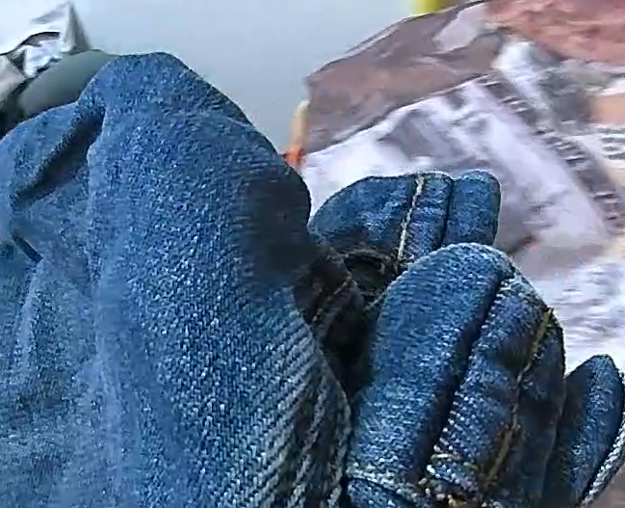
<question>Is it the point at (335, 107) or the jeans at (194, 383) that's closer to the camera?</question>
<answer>The closer one is the jeans at (194, 383).</answer>
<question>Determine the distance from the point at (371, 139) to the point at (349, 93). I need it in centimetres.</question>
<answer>I'd say 6.6 cm.</answer>
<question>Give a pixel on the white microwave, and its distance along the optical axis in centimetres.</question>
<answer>I don't see any white microwave in this image.</answer>
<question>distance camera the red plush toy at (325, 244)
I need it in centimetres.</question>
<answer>This image doesn't seem to have a red plush toy in it.</answer>
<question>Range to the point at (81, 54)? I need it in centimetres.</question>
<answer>143.6 cm.</answer>
